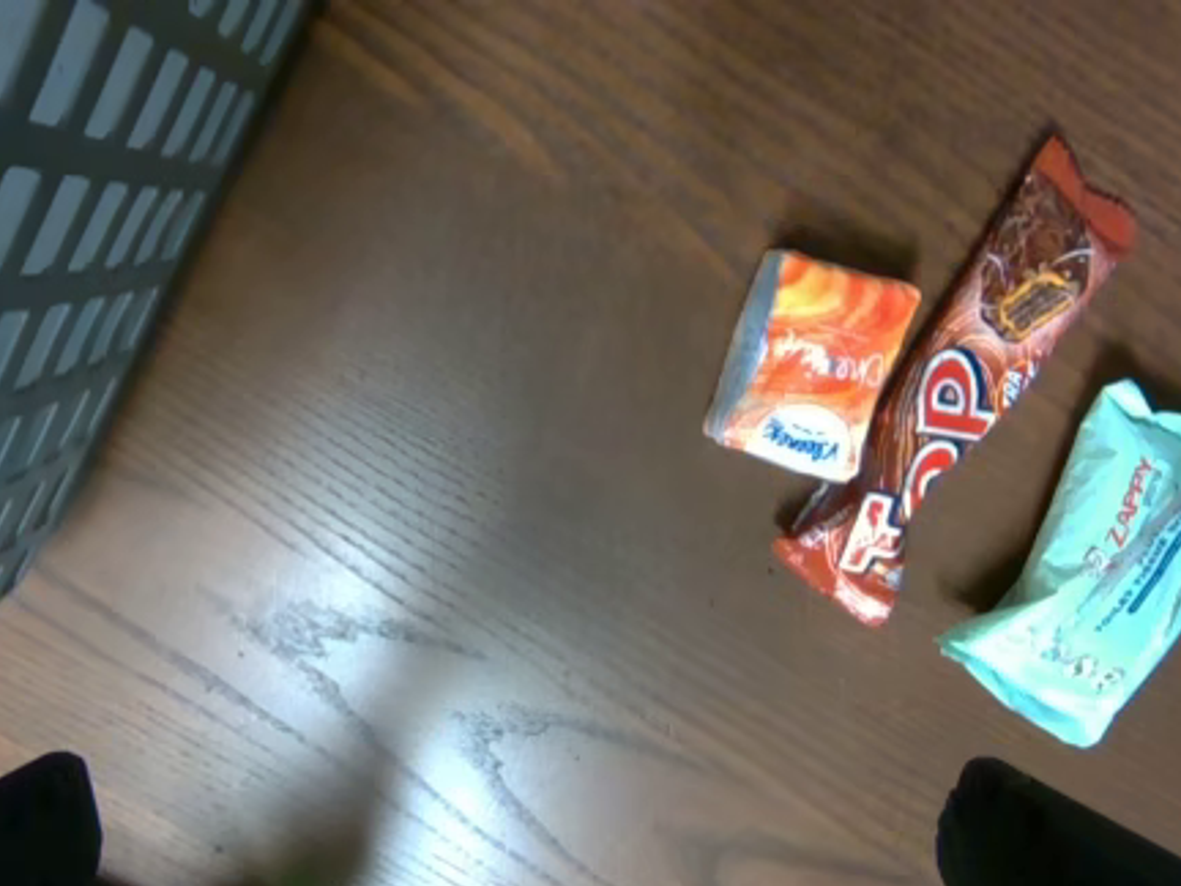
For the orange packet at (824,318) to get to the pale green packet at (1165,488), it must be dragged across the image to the right.
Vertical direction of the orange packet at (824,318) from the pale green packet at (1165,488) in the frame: up
